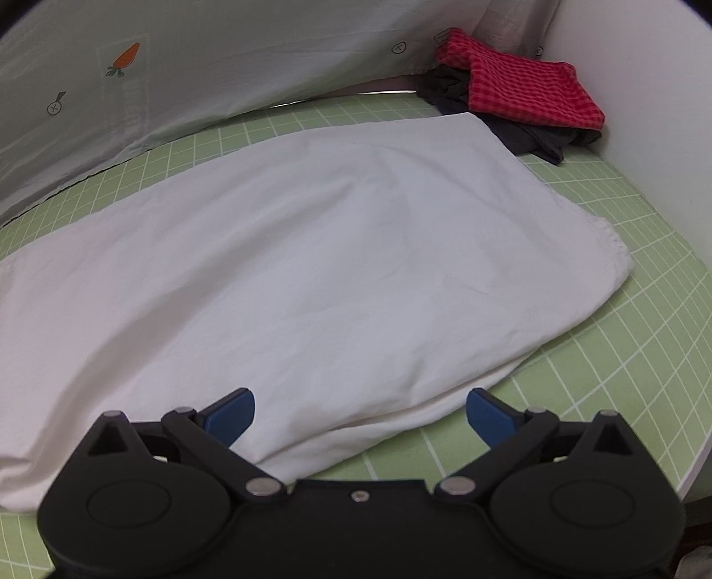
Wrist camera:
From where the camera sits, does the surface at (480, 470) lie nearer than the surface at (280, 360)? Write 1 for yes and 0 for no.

1

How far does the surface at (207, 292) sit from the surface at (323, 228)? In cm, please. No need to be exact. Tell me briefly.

Straight line: 11 cm.

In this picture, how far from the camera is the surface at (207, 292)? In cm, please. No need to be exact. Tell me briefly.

Roughly 23 cm from the viewpoint.

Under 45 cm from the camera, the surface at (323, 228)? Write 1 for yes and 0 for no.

1

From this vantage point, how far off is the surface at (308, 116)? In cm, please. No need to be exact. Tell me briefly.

The camera is 43 cm from the surface at (308, 116).

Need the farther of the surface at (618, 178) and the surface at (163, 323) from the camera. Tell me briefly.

The surface at (618, 178).

